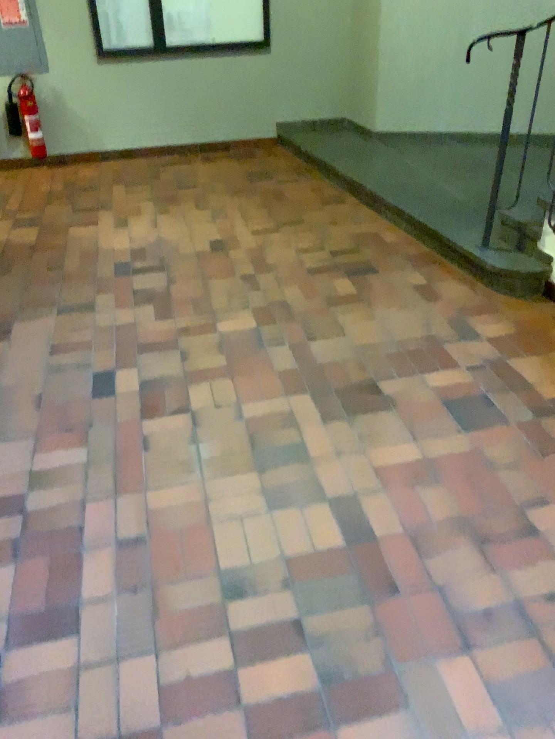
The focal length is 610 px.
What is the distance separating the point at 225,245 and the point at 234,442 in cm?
186

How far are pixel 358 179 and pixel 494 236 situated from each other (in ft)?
4.78

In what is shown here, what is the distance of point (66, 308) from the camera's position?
3240 millimetres

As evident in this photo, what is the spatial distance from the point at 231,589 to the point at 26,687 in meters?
0.58

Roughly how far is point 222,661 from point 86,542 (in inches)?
23.8

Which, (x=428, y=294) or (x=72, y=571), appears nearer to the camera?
(x=72, y=571)

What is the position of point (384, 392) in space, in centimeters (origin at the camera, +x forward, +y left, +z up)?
(256, -45, -13)

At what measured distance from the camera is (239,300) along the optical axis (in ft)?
10.7

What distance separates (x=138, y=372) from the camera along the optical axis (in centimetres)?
273

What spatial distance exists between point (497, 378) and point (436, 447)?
55 cm

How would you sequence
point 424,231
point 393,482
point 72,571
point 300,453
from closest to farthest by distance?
point 72,571, point 393,482, point 300,453, point 424,231

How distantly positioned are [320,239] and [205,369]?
1.54m

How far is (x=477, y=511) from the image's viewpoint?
78.8 inches

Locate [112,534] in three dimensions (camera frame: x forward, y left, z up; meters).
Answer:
(1.97, 0.52, -0.55)

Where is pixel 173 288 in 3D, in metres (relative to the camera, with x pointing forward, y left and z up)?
(3.40, 0.57, 0.40)

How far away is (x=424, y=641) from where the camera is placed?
1.64 meters

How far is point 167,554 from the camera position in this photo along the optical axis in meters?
1.90

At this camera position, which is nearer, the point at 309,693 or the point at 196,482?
the point at 309,693

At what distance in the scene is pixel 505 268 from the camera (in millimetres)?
3336

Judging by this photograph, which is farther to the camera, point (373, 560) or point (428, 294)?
point (428, 294)

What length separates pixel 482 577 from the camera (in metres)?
1.79

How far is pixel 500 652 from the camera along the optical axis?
63.1 inches

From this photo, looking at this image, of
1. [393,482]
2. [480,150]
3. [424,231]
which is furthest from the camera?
[480,150]
